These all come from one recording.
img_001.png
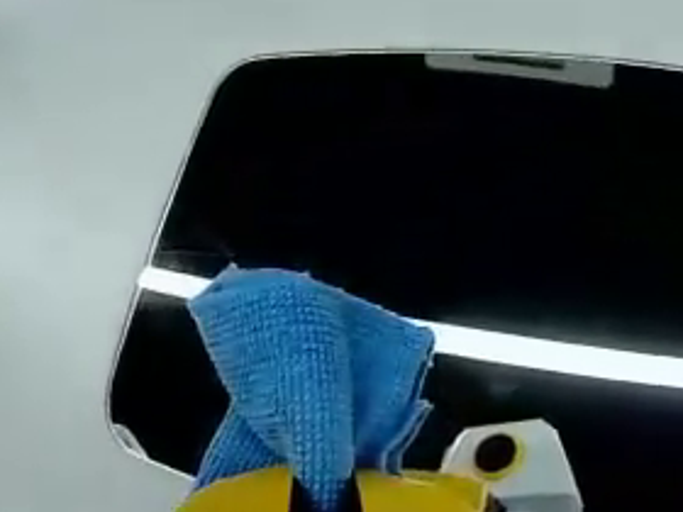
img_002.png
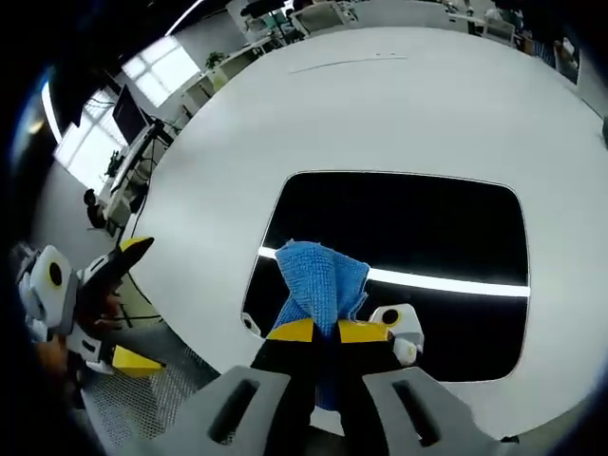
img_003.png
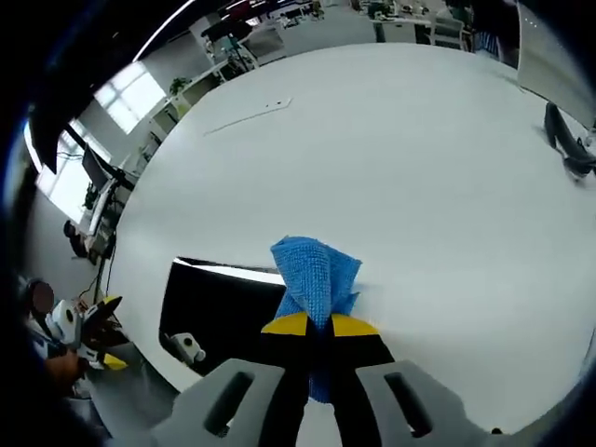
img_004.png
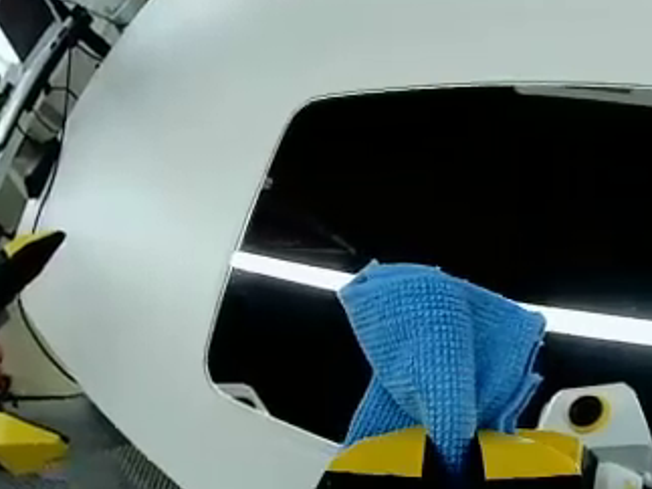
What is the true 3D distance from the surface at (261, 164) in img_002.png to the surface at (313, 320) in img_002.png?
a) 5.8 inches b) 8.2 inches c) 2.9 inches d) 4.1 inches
b

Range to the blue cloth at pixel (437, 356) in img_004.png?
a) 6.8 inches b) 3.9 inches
b

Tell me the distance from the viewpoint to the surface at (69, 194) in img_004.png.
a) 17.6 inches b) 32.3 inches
a

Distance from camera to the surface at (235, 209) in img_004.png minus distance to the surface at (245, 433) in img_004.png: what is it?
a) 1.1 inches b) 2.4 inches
b

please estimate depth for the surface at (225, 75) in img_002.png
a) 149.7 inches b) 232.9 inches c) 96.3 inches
c

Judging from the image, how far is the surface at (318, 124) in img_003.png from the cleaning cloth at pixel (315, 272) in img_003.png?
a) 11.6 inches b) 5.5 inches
a

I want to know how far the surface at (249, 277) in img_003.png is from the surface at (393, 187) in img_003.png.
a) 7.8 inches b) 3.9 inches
a

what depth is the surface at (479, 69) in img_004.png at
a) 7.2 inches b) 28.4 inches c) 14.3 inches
a

